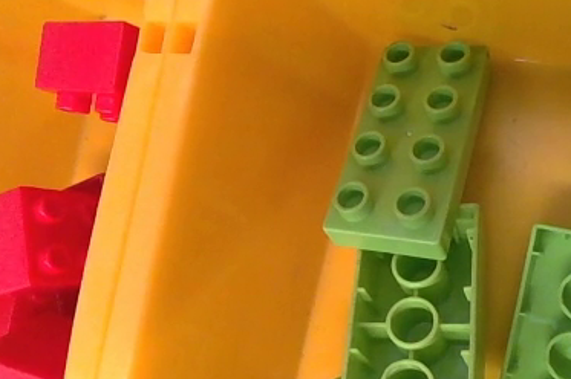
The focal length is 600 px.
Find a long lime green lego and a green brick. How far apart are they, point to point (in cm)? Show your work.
Long lime green lego: pixel (412, 378), depth ≈ 14.4 cm
Green brick: pixel (398, 194), depth ≈ 15.1 cm
Offset across the image ≈ 4.4 cm
Depth offset = 15.1 − 14.4 = 0.7 cm
Total distance = √(offset across the image² + depth offset²) = √(4.4² + 0.7²) = 4.5 cm
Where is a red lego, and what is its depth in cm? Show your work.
Position in the image: (84, 55)
Edge pixels: (71, 110), (93, 21)
Size in the image = √((93 − 71)² + (110 − 21)²) = 92 px
Real size ≈ 2.6 cm
Distance = focal length × real size / size in the image = 600 × 2.6 / 92 = 17.0 cm
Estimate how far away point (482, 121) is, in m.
0.172
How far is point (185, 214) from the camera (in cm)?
13.8
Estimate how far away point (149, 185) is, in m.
0.134
